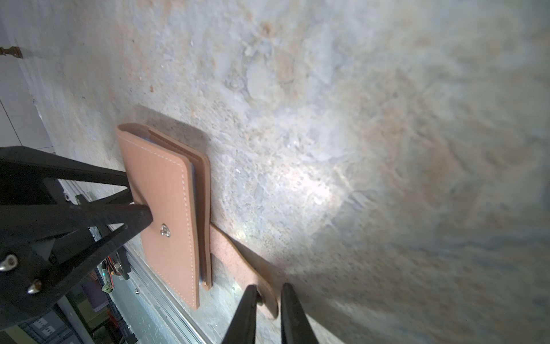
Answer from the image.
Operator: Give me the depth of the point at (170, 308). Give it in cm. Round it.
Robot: 24
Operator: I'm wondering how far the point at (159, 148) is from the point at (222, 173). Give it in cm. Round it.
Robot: 3
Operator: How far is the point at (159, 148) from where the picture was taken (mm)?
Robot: 97
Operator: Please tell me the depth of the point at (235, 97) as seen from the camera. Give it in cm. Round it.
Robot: 8
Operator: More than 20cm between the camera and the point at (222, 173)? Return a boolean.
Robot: false
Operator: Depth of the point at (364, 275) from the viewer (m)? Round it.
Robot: 0.07
